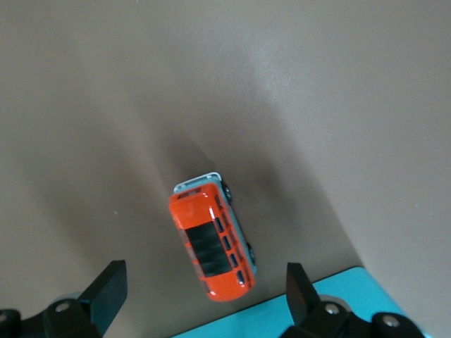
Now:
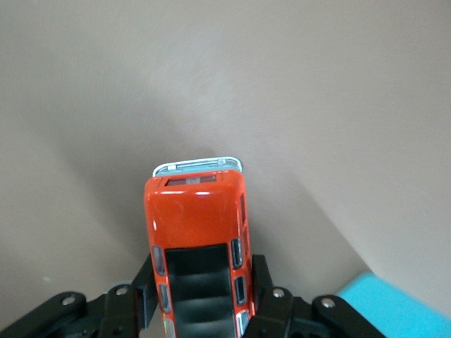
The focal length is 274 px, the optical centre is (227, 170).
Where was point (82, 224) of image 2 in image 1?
[145, 180]
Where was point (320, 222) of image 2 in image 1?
[329, 218]
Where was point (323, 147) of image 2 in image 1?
[346, 157]
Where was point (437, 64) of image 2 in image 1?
out of view
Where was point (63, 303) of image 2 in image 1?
on the gripper
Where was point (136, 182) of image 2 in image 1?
[189, 156]
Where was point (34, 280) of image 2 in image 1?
[108, 211]
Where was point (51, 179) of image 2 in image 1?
[129, 143]
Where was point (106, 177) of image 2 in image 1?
[168, 148]
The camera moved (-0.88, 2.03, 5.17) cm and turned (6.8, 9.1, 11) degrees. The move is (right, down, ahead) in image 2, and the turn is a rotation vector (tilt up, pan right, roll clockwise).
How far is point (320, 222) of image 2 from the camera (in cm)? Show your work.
In image 1: (329, 218)
Lens distortion: small
With the camera's turn undone = (329, 218) rotated by (-6.8, -9.1, -11) degrees = (294, 233)
Disparity in x = 294 - 320 = -26 px
Pixels from centre = 294 - 227 = 67 px
Depth = (focal length * move right - pixels from centre * move ahead) / disparity = (274 * (-0.88) - 67 * 5.17) / (-26) = (-241.12 - 346.39) / (-26) = -587.51 / (-26) = 22.6 cm
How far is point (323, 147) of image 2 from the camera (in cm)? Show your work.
In image 1: (346, 157)
Lens distortion: small
With the camera's turn undone = (346, 157) rotated by (-6.8, -9.1, -11) degrees = (296, 172)
Disparity in x = 296 - 323 = -27 px
Pixels from centre = 296 - 227 = 69 px
Depth = (focal length * move right - pixels from centre * move ahead) / disparity = (274 * (-0.88) - 69 * 5.17) / (-27) = (-241.12 - 356.73) / (-27) = -597.85 / (-27) = 22.1 cm
